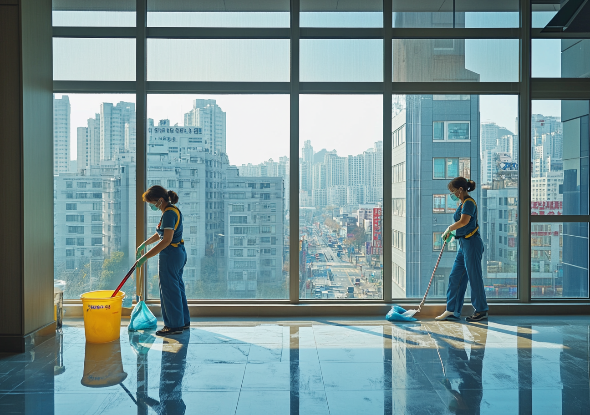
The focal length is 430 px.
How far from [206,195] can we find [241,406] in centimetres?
253

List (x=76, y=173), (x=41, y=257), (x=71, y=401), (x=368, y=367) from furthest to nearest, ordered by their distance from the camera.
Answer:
(x=76, y=173) > (x=41, y=257) > (x=368, y=367) > (x=71, y=401)

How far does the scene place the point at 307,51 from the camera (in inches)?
176

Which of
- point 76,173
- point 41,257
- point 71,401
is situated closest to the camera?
point 71,401

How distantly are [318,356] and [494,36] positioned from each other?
372cm

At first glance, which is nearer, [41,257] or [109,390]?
[109,390]

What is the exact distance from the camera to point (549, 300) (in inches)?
181

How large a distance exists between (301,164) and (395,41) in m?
1.61

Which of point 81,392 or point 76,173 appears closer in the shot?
point 81,392

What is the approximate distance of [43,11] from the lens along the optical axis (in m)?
3.67

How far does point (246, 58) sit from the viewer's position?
14.6ft

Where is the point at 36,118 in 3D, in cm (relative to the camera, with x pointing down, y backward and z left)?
(-74, -357, 215)

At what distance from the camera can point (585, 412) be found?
7.59ft

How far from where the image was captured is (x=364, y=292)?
14.8 ft

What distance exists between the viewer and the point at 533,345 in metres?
3.42

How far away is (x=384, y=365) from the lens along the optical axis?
2.97 metres

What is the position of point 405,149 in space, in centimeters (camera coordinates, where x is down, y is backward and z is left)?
(-61, -451, -116)

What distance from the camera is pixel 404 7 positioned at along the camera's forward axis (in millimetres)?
4484

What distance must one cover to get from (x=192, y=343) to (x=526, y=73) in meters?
4.23

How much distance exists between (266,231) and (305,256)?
482 millimetres

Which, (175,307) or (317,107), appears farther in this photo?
(317,107)

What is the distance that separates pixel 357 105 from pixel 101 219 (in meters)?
2.91

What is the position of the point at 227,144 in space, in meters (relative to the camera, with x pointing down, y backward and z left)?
(-0.66, -4.49, 0.70)
